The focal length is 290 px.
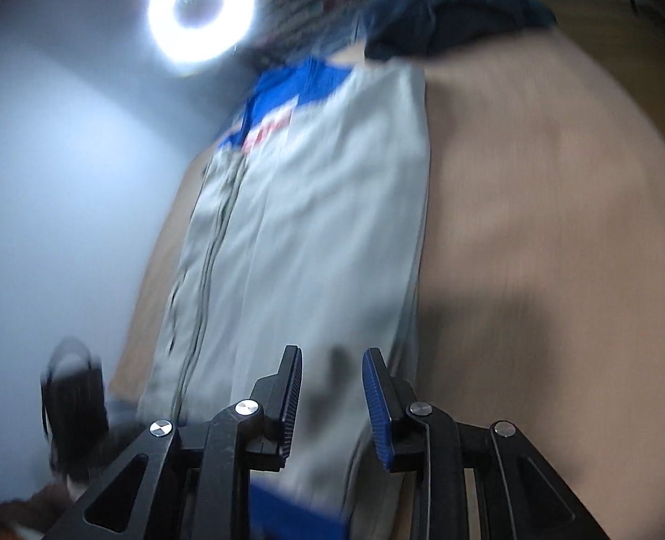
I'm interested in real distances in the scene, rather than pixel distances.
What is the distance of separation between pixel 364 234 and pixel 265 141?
0.33 metres

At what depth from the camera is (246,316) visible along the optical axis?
0.879 feet

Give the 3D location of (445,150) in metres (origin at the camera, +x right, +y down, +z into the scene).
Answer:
(0.097, -0.102, 0.217)

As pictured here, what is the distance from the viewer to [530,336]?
0.13 meters

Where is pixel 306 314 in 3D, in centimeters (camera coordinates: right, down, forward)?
(-2.0, 3.4, 22.1)

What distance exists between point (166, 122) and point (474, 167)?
1002 mm

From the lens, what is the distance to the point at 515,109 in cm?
18.5

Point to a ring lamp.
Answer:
(201, 17)

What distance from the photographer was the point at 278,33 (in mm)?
867

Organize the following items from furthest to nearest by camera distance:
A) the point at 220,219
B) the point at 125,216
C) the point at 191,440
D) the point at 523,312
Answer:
the point at 125,216 → the point at 220,219 → the point at 523,312 → the point at 191,440

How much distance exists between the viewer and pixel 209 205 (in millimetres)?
432

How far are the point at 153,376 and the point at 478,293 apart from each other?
0.45 metres

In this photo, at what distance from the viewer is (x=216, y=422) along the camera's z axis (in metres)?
0.07

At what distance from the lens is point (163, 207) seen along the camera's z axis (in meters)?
0.79

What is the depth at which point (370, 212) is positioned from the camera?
22.8 cm

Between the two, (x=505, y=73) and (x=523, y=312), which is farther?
(x=505, y=73)

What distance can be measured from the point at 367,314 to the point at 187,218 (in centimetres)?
50.6

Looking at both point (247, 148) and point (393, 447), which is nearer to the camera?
point (393, 447)
